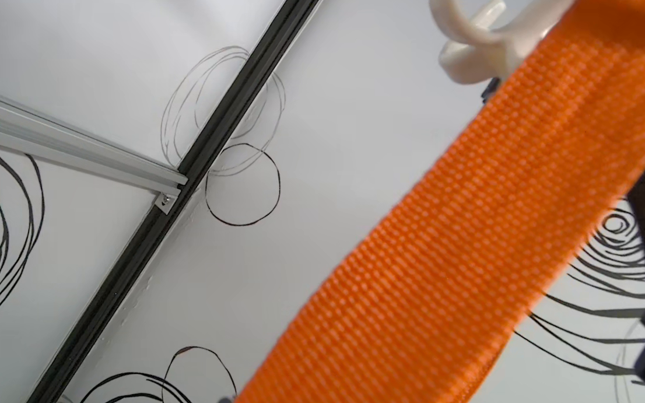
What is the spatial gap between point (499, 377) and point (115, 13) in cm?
53.0

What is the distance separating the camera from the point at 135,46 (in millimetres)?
363

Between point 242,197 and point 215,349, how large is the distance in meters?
0.204

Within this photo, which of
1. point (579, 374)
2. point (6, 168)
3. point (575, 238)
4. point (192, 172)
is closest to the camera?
point (575, 238)

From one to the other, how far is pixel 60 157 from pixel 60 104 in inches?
1.90

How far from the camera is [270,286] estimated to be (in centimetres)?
53.4

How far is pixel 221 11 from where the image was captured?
1.462 ft

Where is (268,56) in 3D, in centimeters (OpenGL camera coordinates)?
(-8.1, 19.6, -55.5)

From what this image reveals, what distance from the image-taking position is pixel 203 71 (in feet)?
1.568

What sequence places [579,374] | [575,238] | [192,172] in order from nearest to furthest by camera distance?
[575,238] < [579,374] < [192,172]

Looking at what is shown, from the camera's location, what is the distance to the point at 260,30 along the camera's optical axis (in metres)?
0.540

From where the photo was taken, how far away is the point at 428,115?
1.749 ft

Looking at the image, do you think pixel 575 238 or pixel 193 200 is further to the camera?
pixel 193 200

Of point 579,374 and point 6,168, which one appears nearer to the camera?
point 6,168

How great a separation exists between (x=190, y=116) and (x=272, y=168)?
13.3cm

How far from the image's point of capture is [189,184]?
549mm

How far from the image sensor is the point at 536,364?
480 millimetres

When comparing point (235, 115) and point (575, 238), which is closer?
point (575, 238)

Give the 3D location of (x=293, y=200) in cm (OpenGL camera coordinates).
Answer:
(-4.5, 0.2, -54.6)

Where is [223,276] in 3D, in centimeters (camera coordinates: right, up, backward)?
(-14.6, -10.1, -54.8)

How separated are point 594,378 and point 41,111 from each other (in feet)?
1.971

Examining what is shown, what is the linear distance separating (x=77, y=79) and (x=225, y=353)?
0.380 m

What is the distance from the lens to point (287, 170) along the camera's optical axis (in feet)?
1.814
